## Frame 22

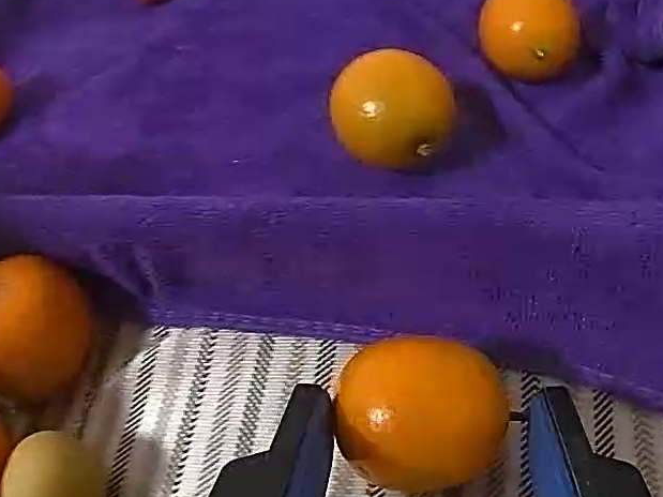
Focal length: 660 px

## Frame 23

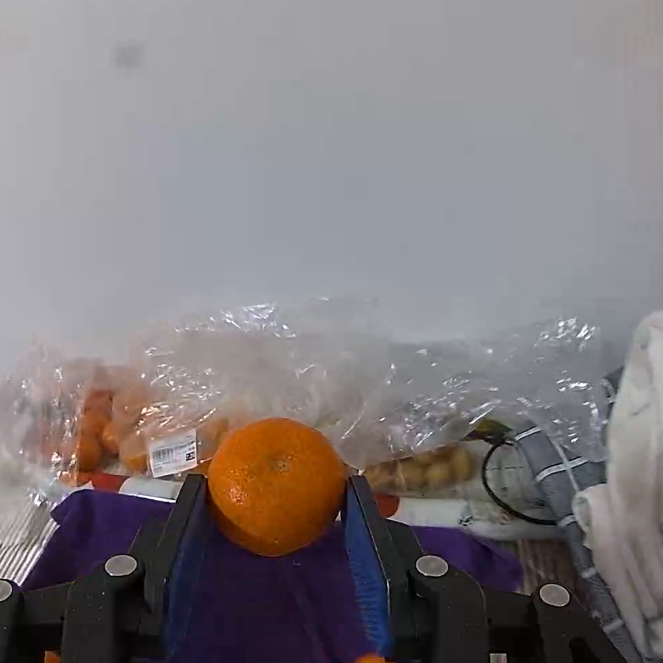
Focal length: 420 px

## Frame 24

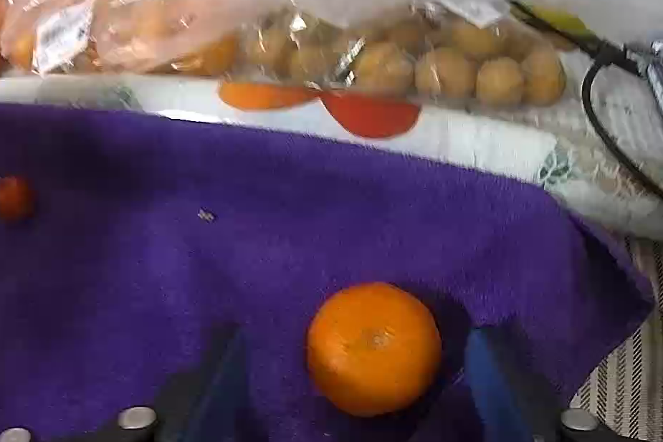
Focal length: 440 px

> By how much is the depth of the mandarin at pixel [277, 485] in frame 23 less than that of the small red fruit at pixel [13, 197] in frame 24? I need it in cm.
5.2
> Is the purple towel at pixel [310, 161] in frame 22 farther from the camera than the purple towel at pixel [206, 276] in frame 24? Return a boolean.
True
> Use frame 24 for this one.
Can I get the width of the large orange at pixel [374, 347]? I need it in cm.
3.8
